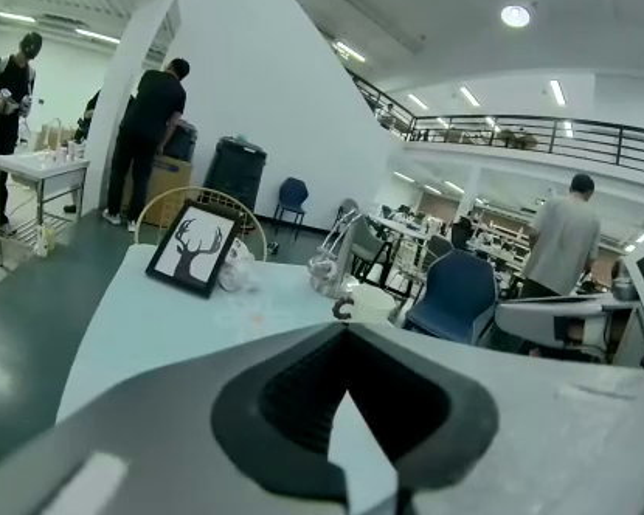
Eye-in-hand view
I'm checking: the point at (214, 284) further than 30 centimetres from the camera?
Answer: yes
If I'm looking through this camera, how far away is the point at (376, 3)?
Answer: 294 centimetres
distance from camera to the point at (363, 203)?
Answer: 404 centimetres
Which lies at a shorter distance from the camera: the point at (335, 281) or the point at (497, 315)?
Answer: the point at (497, 315)
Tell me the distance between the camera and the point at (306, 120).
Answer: 300 centimetres
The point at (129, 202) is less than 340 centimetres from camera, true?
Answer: yes
